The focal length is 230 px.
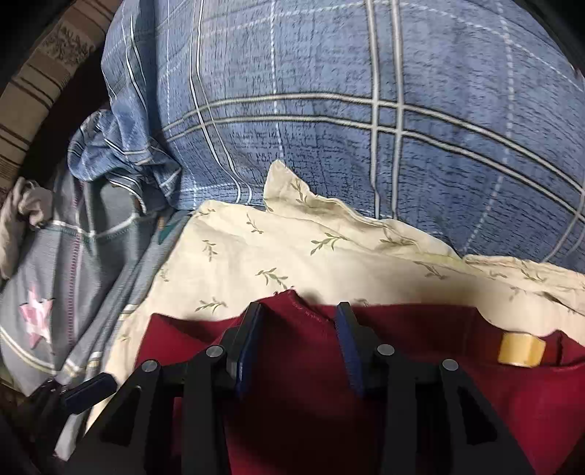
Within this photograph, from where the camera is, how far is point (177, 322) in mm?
124

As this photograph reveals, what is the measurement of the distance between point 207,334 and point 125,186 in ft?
0.720

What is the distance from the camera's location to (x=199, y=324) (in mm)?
129

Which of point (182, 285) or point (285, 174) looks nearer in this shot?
point (285, 174)

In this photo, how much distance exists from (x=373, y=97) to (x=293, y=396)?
0.157 metres

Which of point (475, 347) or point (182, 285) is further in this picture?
point (182, 285)

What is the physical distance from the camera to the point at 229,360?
0.071m

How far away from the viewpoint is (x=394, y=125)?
102 millimetres

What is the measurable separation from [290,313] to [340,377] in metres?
0.044

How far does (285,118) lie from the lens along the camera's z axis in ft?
0.430

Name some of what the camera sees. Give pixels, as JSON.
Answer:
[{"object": "tan neck label", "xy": [521, 350]}]

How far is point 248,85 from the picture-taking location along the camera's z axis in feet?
0.413

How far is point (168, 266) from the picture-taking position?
0.612 feet

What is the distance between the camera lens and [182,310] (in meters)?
0.150

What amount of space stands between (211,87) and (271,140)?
0.074 m

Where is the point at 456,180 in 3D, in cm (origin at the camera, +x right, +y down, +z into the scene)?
(9.1, -4.0, 10.0)

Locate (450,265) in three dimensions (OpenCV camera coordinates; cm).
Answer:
(9.8, 1.0, 11.9)

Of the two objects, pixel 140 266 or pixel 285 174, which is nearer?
pixel 285 174
